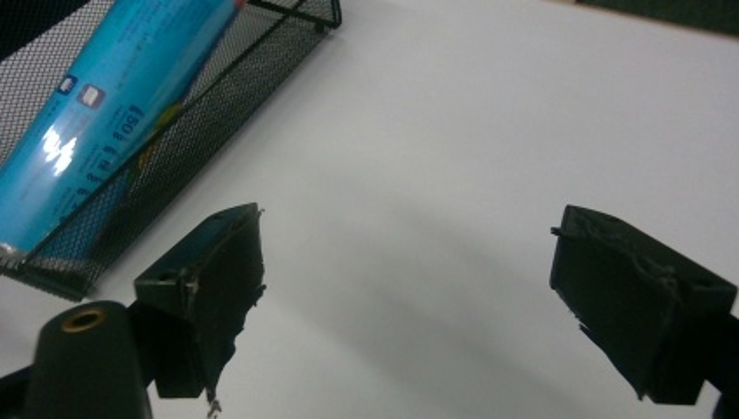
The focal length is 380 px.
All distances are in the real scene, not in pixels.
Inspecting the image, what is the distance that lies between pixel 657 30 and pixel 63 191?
0.457 metres

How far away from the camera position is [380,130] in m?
0.296

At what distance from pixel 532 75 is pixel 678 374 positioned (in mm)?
293

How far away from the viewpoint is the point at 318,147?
0.293 metres

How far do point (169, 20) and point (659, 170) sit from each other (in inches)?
13.12

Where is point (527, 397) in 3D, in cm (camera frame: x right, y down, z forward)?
(8.3, 9.9, 19.8)

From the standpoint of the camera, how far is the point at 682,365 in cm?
6.5

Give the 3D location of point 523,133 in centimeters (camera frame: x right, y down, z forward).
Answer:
(11.6, -5.6, 28.3)

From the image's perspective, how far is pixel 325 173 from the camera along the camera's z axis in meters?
0.280

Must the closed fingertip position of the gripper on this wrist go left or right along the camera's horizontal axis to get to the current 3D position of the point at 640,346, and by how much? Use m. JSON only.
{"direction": "right", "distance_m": 0.041}

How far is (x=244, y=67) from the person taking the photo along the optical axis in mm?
283

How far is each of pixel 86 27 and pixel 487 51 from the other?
366 mm

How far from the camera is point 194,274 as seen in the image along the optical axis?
0.217 ft

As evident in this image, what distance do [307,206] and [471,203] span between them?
113 mm

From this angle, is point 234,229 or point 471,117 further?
point 471,117

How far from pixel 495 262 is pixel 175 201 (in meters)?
0.230

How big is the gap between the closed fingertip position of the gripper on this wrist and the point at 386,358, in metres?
0.127

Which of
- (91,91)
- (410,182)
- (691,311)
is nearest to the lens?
(691,311)

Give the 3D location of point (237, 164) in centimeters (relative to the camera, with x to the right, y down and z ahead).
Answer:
(-10.1, -3.4, 29.1)

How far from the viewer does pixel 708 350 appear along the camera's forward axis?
0.063 m

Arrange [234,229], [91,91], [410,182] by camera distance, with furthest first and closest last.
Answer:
[410,182], [91,91], [234,229]

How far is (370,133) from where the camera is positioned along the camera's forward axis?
0.295m

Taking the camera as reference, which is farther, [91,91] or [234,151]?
[234,151]

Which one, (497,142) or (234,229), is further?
(497,142)

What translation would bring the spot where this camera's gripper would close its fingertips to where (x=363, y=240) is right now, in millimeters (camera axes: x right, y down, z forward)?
(-12, 14, 138)

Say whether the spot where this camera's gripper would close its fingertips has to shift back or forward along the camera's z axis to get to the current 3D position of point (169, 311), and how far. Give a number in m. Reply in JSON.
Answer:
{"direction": "back", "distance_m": 0.047}

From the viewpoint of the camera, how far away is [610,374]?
0.199 meters
